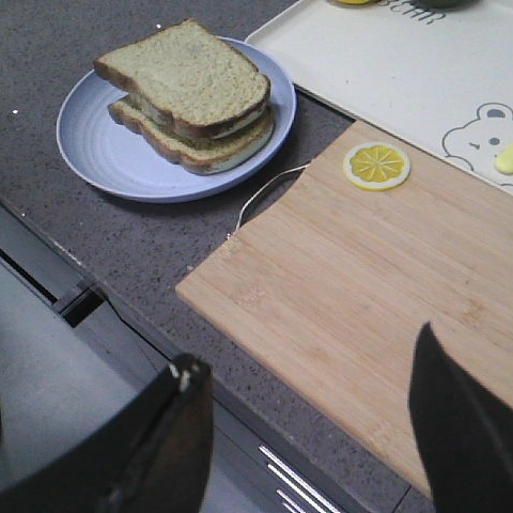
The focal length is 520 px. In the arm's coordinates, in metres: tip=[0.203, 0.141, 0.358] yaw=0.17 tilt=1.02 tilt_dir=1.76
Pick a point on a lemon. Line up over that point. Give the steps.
Lemon: at (377, 166)
Going straight down, the gripper lands: below the picture
Error right in the picture ≈ 0.058 m
Error up in the picture ≈ 0.288 m
Picture right, in the arm's axes = (cos(yaw), sin(yaw)) = (cos(0.17), sin(0.17)) = (0.986, 0.169)
Picture up, in the arm's axes = (-sin(yaw), cos(yaw)) = (-0.169, 0.986)
Move = error right × picture right + error up × picture up = 0.058 × (0.986, 0.169) + 0.288 × (-0.169, 0.986) = (0.009, 0.294) m
Goal = tip + move = (0.203, 0.141) + (0.009, 0.294) = (0.212, 0.435) m
Distance to move = √(0.009² + 0.294²) = 0.294 m
Lined up to begin with (within 0.02 m)? 0.294 ≥ 0.02, so no
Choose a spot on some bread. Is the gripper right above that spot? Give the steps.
Bread: at (187, 79)
Going straight down, the gripper lands: below the picture
Error right in the picture ≈ -0.109 m
Error up in the picture ≈ 0.365 m
Picture right, in the arm's axes = (cos(yaw), sin(yaw)) = (cos(0.17), sin(0.17)) = (0.986, 0.169)
Picture up, in the arm's axes = (-sin(yaw), cos(yaw)) = (-0.169, 0.986)
Move = error right × picture right + error up × picture up = -0.109 × (0.986, 0.169) + 0.365 × (-0.169, 0.986) = (-0.169, 0.341) m
Goal = tip + move = (0.203, 0.141) + (-0.169, 0.341) = (0.034, 0.482) m
Distance to move = √((-0.169)² + 0.341²) = 0.381 m
Lined up (within 0.02 m)? 0.381 ≥ 0.02, so no
